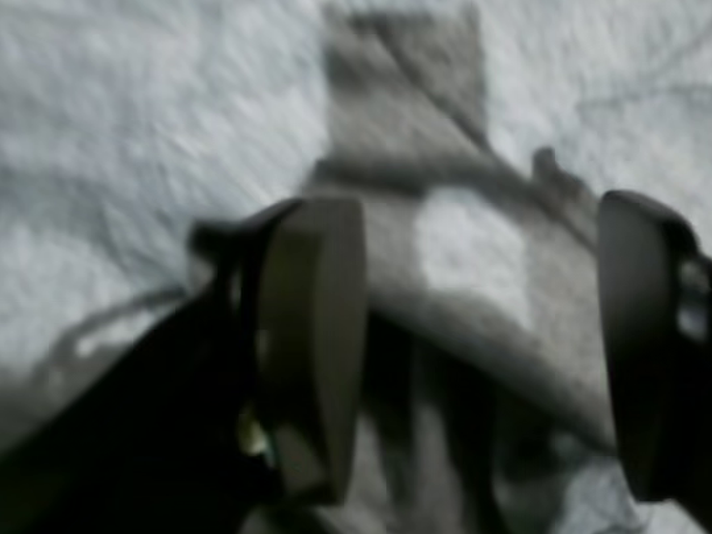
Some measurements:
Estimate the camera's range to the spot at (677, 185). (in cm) 19 centimetres
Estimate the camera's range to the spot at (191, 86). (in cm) 17 centimetres
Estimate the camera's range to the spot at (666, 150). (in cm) 19 centimetres
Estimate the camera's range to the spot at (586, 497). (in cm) 19 centimetres
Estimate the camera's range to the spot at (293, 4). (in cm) 17 centimetres
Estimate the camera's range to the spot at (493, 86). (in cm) 18 centimetres
